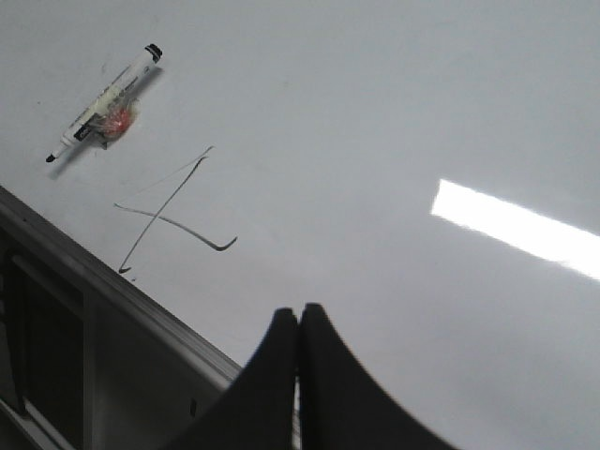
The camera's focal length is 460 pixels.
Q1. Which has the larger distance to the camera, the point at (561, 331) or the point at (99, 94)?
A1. point at (99, 94)

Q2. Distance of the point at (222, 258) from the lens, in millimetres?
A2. 349

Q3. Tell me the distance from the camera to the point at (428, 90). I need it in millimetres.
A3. 359

